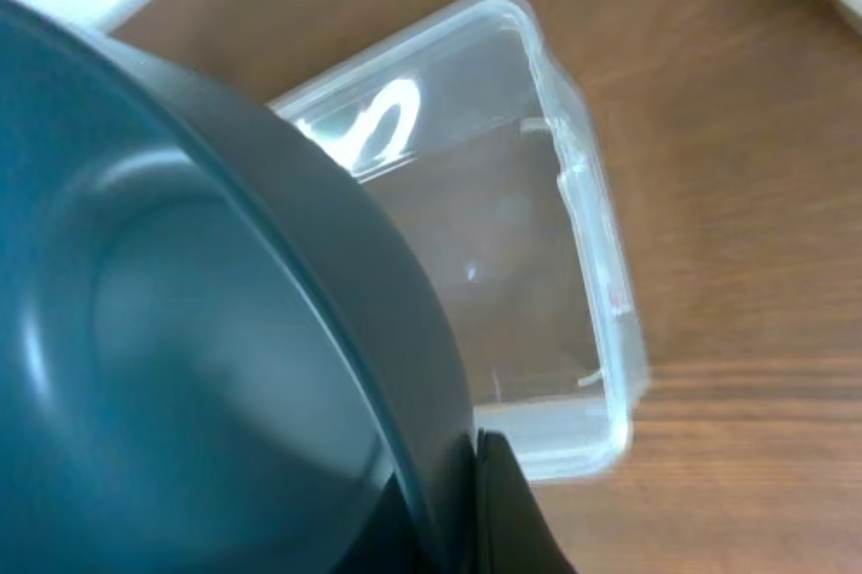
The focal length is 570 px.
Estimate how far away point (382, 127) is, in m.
0.33
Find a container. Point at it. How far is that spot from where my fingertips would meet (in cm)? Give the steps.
Where the fingertips would meet: at (439, 466), depth: about 9.5 cm
Container: at (448, 115), depth: about 33.1 cm
Ahead = object depth - fingertip depth = 33.1 - 9.5 = 23.6 cm
Right of the fingertips: about 0.5 cm
Down from the fingertips: about -12.0 cm
Straight-line distance = sqrt(ahead^2 + right^2 + down^2) = sqrt(23.6^2 + 0.5^2 + (-12.0)^2) = 26.5 cm
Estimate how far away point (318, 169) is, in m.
0.10
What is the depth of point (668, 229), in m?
0.28
